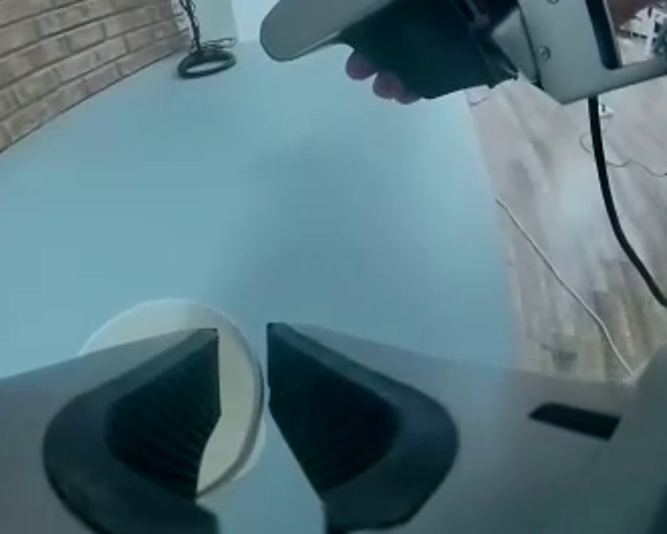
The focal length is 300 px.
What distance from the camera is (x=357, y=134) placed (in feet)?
1.120

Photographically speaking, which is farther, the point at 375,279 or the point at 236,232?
the point at 236,232

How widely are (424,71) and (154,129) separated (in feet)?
1.310

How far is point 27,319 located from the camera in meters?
0.174

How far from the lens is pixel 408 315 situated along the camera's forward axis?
205mm

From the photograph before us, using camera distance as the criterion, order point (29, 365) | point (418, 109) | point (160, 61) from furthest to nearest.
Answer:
point (160, 61)
point (418, 109)
point (29, 365)

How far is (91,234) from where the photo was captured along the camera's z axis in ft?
0.767

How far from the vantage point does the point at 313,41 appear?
0.114m

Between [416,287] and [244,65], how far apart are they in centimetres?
60.3

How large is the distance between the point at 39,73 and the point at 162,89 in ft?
0.981

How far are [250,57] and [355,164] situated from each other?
1.710 ft

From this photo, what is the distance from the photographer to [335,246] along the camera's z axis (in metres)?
0.238

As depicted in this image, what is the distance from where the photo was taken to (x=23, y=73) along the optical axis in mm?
318

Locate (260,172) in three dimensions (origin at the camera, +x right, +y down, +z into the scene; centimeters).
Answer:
(-7.2, -9.6, 29.6)

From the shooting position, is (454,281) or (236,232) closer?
(454,281)

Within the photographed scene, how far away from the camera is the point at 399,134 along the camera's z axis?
0.340 metres

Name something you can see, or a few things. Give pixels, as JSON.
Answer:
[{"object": "cup", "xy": [160, 323]}]

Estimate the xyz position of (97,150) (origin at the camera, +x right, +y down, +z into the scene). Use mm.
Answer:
(-343, -158, 333)
